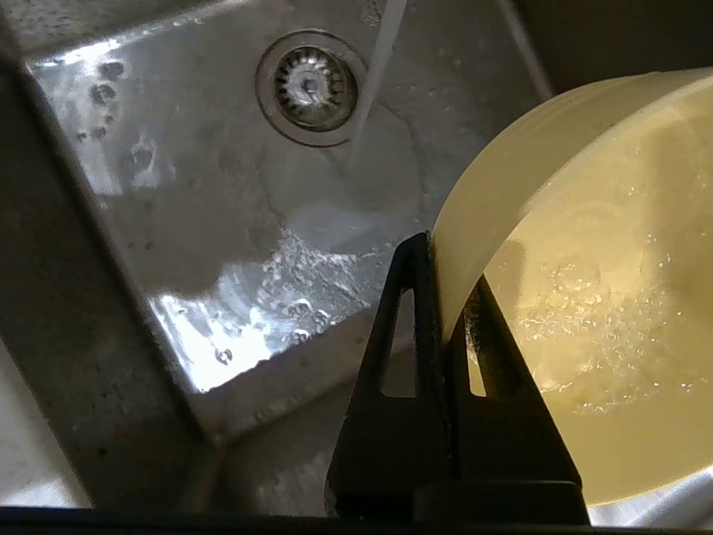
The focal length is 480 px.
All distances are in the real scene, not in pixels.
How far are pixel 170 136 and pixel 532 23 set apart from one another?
0.374 m

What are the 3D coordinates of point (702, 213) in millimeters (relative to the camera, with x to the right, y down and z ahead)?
(107, -17, 142)

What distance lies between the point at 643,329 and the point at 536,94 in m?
0.422

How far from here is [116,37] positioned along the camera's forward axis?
1.461 feet

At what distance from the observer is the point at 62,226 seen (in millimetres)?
374

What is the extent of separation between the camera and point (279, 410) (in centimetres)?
45.0

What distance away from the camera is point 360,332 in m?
0.470

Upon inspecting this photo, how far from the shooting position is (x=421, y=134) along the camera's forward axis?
0.494 meters

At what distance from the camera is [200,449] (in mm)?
414

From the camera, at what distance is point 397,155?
49.0cm

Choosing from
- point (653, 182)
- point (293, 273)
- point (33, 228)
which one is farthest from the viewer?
point (293, 273)

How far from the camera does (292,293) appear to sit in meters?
0.464

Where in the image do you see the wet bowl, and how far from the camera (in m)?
(665, 282), 0.154 m

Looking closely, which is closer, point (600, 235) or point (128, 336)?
point (600, 235)

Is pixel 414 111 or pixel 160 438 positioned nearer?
pixel 160 438

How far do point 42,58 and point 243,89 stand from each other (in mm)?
168

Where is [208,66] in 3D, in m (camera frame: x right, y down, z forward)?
(-0.138, -0.189, 0.463)

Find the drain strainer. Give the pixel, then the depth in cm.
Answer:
(309, 85), 48.2 cm

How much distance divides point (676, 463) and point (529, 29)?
1.557 feet
